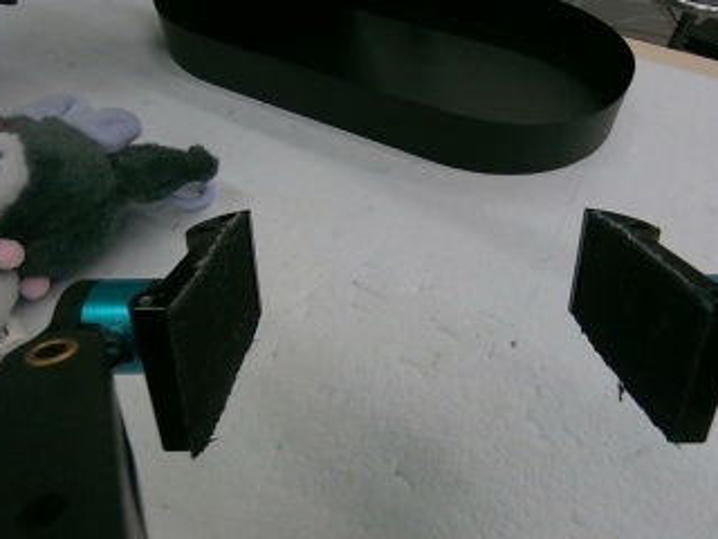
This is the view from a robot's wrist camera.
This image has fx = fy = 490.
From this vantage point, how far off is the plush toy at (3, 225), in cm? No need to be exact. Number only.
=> 16
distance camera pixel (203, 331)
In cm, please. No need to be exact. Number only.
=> 8
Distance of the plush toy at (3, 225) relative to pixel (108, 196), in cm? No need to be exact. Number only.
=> 3
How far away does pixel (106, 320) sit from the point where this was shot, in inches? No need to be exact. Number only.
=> 3
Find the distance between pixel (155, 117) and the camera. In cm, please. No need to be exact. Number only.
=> 27
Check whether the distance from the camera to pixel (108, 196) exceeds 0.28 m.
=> No.
